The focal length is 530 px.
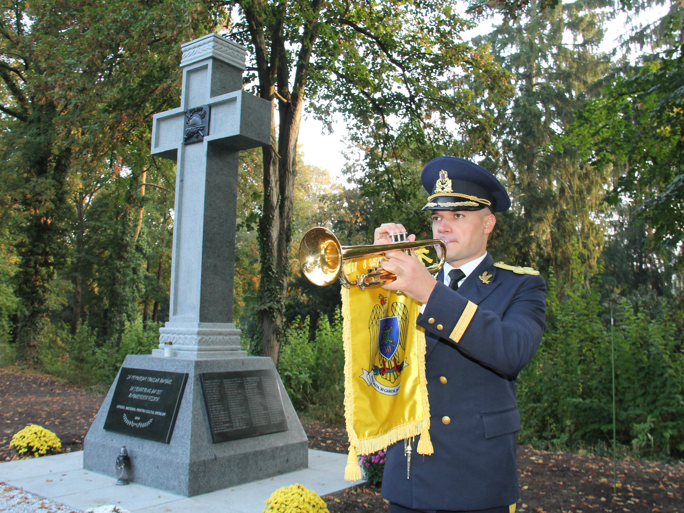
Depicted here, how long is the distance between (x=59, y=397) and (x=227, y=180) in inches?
305

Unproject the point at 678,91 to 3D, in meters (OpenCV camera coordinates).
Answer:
(5.13, -2.51, 8.08)

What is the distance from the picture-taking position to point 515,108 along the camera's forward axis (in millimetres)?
22224

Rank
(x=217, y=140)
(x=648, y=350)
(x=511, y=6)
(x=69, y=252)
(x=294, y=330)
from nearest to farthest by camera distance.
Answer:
(x=217, y=140) < (x=648, y=350) < (x=511, y=6) < (x=294, y=330) < (x=69, y=252)

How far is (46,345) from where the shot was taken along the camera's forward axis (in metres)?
18.8

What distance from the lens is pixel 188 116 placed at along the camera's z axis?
6069 mm

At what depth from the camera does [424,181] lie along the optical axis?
2.43 meters

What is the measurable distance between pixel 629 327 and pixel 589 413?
1347 mm

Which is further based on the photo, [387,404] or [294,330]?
[294,330]

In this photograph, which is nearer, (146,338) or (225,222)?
(225,222)

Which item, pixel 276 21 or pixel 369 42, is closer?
pixel 276 21

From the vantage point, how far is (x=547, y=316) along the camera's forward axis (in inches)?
575

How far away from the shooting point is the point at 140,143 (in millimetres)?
12925

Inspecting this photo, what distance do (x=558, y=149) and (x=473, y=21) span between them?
5.35 m

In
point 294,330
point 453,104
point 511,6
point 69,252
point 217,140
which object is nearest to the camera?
point 217,140

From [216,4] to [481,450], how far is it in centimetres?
966

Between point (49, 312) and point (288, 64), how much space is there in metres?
12.3

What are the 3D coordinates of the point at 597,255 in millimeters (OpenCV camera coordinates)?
(9886, -37, 20589)

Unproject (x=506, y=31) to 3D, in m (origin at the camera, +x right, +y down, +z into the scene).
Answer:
(7.84, -10.72, 25.38)

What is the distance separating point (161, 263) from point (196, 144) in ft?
87.2

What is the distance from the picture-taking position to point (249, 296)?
34.9 feet

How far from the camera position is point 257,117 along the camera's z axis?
18.8 feet

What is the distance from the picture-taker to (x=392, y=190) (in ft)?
37.6
